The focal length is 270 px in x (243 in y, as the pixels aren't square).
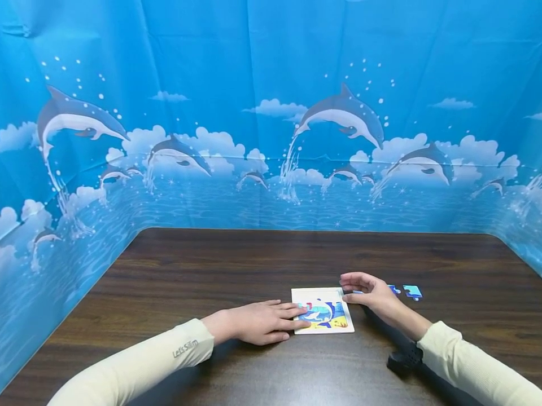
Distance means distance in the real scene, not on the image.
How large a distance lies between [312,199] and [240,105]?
0.310m

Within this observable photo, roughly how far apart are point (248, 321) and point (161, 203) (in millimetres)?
461

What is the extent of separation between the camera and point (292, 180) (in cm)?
66.8

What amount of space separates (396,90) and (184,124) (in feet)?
1.507

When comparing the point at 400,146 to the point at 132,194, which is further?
the point at 132,194

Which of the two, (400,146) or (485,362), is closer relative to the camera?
(485,362)

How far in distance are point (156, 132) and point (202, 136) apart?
11.0 cm

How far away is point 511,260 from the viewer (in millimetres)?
612

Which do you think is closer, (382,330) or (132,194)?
(382,330)

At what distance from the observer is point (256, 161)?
2.101 ft

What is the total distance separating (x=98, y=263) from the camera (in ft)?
2.109

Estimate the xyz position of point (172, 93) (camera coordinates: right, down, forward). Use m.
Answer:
(-0.207, -0.258, 0.574)

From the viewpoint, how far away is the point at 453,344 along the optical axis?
35.7cm

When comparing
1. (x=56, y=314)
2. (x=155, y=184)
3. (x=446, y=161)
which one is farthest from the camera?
(x=155, y=184)

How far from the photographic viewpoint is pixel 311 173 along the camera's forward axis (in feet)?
2.143

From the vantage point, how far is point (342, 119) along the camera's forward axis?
1.863ft

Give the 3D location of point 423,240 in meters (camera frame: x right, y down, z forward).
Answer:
(0.410, 0.113, 0.700)

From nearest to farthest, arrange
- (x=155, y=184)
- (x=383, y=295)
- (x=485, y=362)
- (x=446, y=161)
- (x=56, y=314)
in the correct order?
1. (x=485, y=362)
2. (x=383, y=295)
3. (x=56, y=314)
4. (x=446, y=161)
5. (x=155, y=184)

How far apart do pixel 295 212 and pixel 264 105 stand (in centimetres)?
31.8

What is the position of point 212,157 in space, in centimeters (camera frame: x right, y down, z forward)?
(-14.2, -12.2, 65.4)

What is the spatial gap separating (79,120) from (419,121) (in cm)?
69.4

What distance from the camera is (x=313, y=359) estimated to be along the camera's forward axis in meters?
0.446

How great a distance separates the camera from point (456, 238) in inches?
27.69
